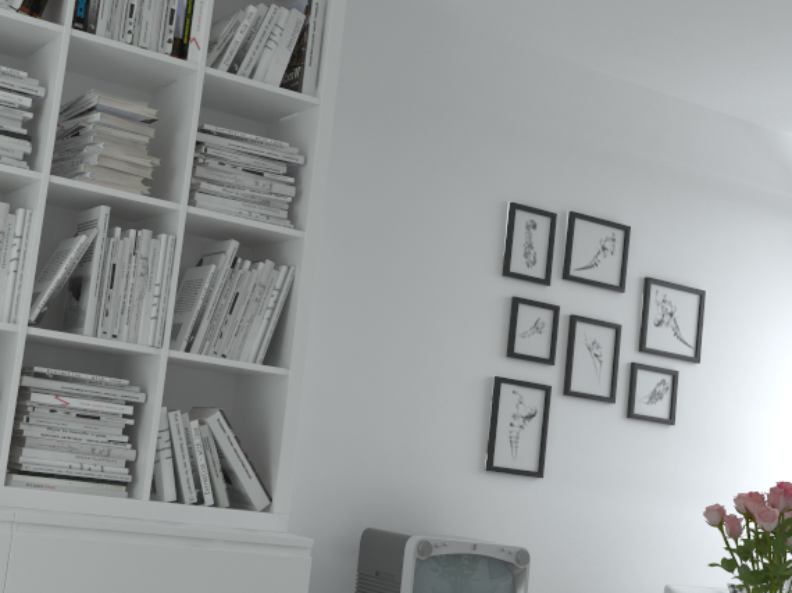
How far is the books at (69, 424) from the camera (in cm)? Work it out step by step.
Endpoints: (15, 421), (124, 428)
Physical span ≈ 27.6 cm
Span in the image = sqrt((124 - 15)^2 + (428 - 421)^2) = 109 px
Focal length ≈ 1230 px
Distance from the camera = focal length * physical span / span in the image = 1230 * 27.6 / 109 = 311.4 cm
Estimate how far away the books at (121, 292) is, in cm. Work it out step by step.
Endpoints: (128, 229), (119, 339)
Physical span ≈ 28.5 cm
Span in the image = sqrt((128 - 119)^2 + (339 - 229)^2) = 110 px
Distance from the camera = focal length * physical span / span in the image = 1230 * 28.5 / 110 = 318.7 cm
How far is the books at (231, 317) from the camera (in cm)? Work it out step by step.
Endpoints: (249, 268), (220, 356)
Physical span ≈ 25.2 cm
Span in the image = sqrt((249 - 220)^2 + (356 - 268)^2) = 93 px
Distance from the camera = focal length * physical span / span in the image = 1230 * 25.2 / 93 = 333.3 cm
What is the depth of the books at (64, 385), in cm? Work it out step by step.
Endpoints: (21, 382), (140, 388)
Physical span ≈ 30.3 cm
Span in the image = sqrt((140 - 21)^2 + (388 - 382)^2) = 119 px
Distance from the camera = focal length * physical span / span in the image = 1230 * 30.3 / 119 = 313.2 cm
